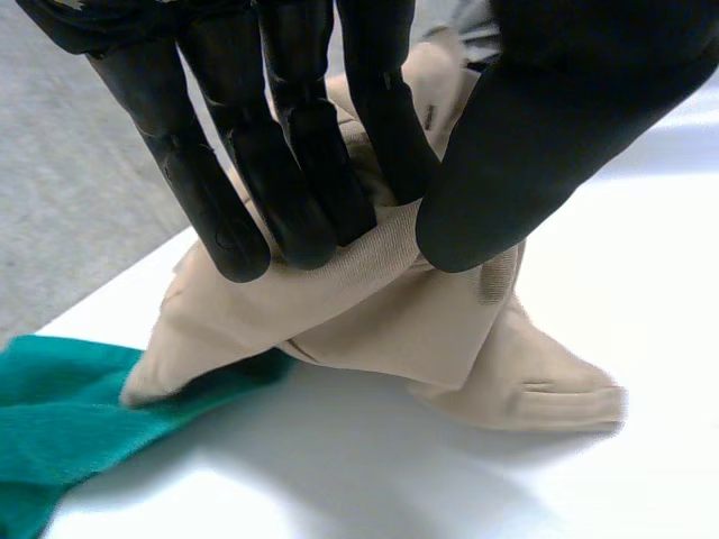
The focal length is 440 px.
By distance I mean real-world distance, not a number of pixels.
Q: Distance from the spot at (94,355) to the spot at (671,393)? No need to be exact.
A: 442 millimetres
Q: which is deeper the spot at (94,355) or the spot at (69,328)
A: The spot at (69,328)
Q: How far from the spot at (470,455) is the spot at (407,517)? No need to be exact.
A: 50 millimetres
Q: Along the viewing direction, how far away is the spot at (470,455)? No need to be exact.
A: 258 millimetres
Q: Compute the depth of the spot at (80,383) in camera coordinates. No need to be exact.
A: 382 millimetres
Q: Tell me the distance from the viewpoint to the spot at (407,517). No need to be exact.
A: 240 millimetres
